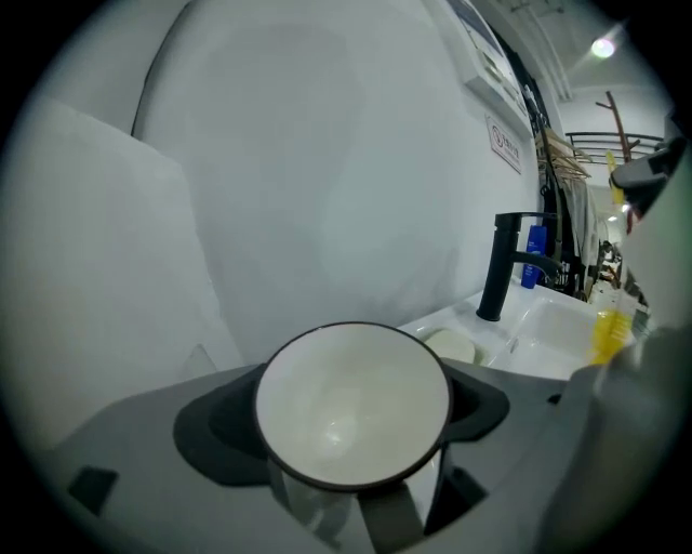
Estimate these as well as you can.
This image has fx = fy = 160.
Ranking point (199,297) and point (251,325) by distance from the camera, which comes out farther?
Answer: point (251,325)
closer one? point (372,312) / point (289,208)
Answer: point (289,208)
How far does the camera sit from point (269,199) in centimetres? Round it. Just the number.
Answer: 15
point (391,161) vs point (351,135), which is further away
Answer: point (391,161)
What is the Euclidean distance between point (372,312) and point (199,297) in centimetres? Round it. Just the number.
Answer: 22
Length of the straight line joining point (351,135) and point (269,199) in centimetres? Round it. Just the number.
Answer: 13
